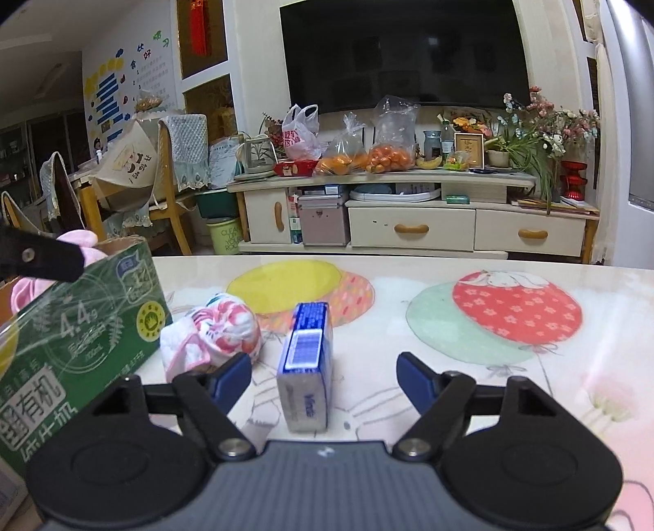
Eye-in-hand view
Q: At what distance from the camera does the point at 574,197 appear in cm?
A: 100.0
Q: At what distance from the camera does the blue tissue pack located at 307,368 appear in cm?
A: 14.2
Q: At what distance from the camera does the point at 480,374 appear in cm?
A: 18.2
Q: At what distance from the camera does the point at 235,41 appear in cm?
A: 121.8
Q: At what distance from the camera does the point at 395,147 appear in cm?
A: 106.4
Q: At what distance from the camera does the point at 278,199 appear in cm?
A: 130.3
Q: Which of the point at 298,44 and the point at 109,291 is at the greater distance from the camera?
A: point at 298,44
